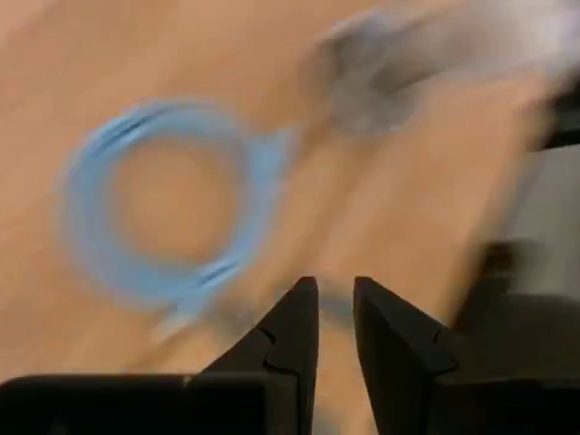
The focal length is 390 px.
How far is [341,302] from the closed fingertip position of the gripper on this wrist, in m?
0.259

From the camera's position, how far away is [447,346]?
0.216ft

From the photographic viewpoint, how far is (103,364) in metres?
0.262

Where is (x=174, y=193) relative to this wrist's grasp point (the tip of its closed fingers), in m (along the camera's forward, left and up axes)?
(0.180, 0.097, 0.037)

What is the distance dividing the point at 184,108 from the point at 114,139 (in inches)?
2.21

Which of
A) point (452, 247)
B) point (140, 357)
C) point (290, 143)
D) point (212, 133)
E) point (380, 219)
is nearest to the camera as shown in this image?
point (140, 357)

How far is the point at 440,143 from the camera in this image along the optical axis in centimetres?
43.4

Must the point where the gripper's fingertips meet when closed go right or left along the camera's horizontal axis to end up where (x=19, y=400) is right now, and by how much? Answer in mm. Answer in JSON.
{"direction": "left", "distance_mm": 37}

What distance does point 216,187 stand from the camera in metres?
0.306

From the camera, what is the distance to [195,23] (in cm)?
30.2

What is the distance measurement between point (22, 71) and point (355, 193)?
271 mm

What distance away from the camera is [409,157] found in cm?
40.8

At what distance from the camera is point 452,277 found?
436mm

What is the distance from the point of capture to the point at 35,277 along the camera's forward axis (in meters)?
0.246

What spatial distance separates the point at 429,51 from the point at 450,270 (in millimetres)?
261

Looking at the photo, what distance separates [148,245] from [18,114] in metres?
0.114

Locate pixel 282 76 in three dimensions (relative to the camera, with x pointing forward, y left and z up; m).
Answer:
(0.338, 0.007, 0.121)

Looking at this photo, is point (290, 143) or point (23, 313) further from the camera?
point (290, 143)

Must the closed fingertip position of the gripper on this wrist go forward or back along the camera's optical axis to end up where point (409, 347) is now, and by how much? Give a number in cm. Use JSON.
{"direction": "back", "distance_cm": 4.3}

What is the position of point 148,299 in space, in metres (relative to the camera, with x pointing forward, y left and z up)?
(0.277, 0.100, -0.058)

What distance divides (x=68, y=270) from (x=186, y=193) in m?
0.093

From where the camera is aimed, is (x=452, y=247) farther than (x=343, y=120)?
Yes

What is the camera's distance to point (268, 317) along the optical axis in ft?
0.259

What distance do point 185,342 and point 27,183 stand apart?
15.0 centimetres

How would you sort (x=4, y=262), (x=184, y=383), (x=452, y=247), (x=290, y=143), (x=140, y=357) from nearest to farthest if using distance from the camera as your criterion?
(x=184, y=383), (x=4, y=262), (x=140, y=357), (x=290, y=143), (x=452, y=247)

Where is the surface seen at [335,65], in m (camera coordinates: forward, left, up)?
(0.333, -0.039, 0.129)

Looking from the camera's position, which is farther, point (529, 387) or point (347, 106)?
point (347, 106)
